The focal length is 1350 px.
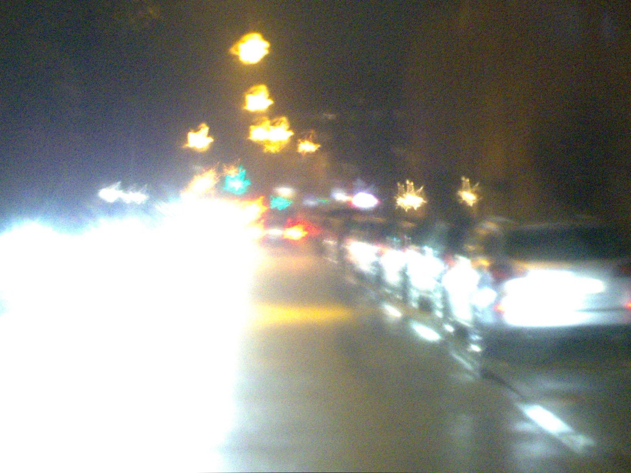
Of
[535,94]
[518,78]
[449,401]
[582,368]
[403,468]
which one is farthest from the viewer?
[518,78]

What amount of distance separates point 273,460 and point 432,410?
240cm

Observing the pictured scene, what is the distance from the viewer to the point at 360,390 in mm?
11863

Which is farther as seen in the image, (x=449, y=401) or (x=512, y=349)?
(x=512, y=349)

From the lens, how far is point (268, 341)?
54.4 feet

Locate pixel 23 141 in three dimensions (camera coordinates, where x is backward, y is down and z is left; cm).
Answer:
(-5215, -366, 1129)

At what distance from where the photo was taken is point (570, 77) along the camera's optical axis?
53013mm

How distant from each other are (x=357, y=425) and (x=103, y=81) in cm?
4376

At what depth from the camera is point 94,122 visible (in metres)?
76.1

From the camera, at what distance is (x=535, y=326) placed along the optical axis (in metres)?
13.5

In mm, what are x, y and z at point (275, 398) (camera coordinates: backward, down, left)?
(-11332, 1347, 332)

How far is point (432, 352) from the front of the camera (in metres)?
15.2

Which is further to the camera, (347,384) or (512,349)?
(512,349)

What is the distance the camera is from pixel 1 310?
20595mm

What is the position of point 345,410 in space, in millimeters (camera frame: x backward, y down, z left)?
(-10611, 1357, -235)

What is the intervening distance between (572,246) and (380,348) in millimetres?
2996

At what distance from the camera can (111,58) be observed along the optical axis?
50582mm

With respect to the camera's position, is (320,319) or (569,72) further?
(569,72)

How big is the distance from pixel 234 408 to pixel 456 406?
177 cm

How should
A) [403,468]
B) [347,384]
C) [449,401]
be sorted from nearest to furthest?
[403,468], [449,401], [347,384]

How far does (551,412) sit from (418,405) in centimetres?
298

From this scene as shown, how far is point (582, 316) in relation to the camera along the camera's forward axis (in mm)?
13493

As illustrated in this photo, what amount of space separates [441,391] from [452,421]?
5.31ft
